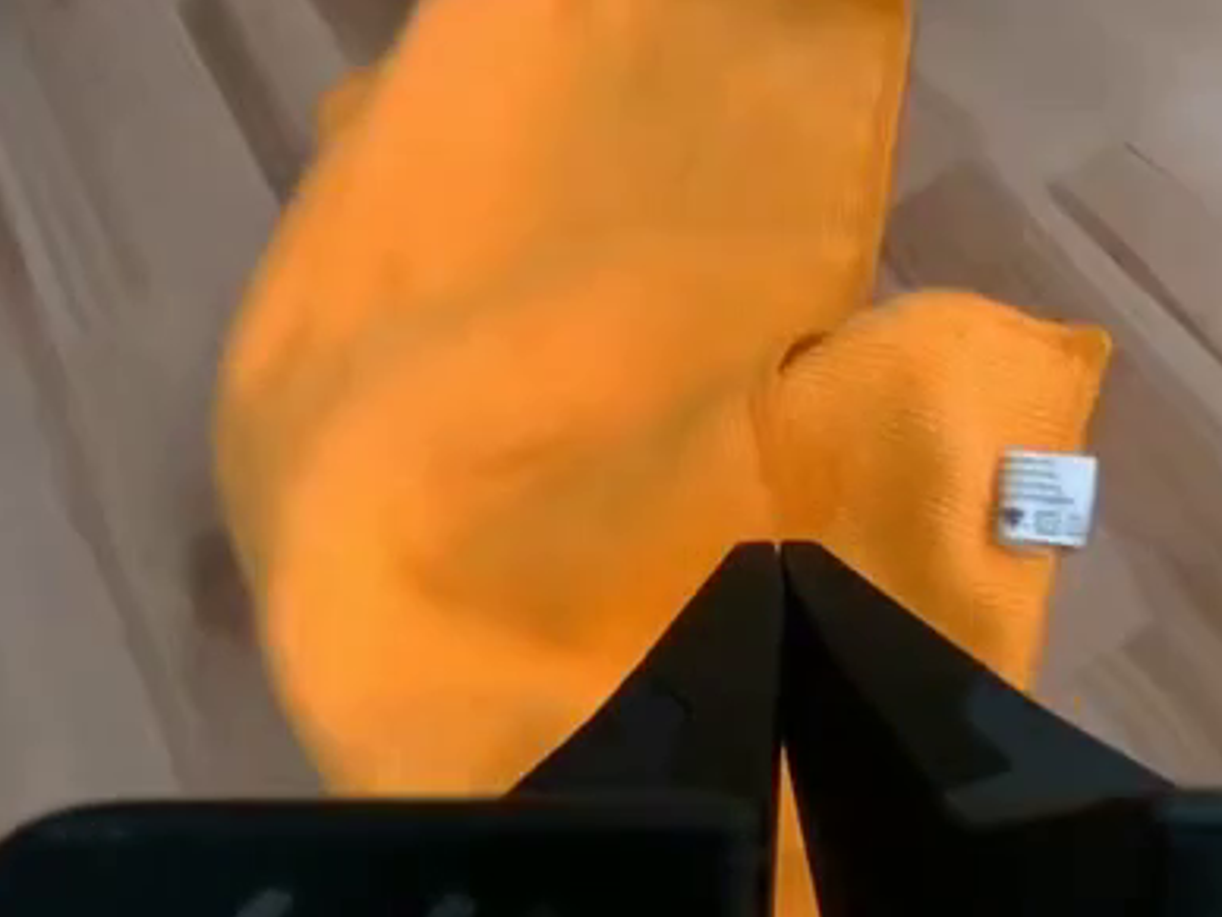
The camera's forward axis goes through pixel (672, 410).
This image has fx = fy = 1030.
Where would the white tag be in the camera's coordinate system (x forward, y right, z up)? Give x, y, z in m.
(0.227, 0.078, -0.016)
